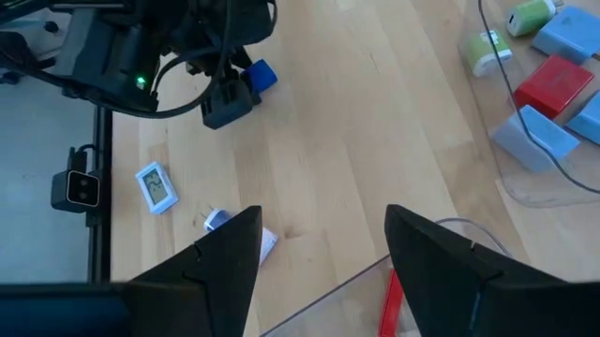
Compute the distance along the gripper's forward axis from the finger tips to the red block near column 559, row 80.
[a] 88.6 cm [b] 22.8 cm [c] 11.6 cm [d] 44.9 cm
b
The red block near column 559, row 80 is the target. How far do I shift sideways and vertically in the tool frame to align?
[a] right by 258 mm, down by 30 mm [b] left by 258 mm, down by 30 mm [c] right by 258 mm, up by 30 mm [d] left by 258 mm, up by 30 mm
c
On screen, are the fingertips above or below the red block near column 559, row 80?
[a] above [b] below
b
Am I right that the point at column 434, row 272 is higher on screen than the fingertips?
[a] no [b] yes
a
